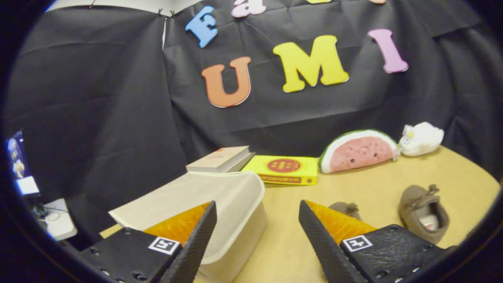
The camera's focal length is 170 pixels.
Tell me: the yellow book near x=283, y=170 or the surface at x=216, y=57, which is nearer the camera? the yellow book near x=283, y=170
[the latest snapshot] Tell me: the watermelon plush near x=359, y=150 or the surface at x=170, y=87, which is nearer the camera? the watermelon plush near x=359, y=150
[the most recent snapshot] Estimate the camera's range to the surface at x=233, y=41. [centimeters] 94.6 cm
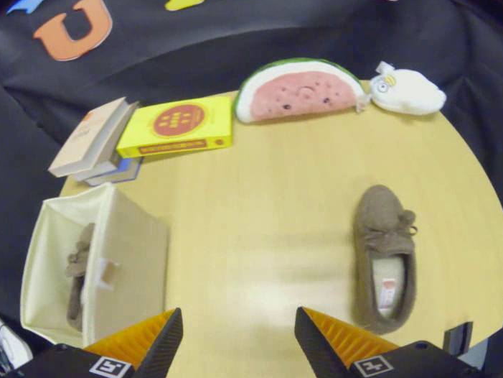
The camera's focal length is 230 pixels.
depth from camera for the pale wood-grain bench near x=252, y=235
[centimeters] 36.6 cm
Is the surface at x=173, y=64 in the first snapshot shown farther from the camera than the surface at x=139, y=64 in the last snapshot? yes
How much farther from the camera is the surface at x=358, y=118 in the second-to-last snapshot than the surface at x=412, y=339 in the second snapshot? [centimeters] 55.7 cm
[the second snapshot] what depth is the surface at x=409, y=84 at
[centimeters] 40.1 cm
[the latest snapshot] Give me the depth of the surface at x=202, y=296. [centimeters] 31.2 cm
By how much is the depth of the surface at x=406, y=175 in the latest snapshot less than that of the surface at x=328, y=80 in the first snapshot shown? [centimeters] 40.0 cm
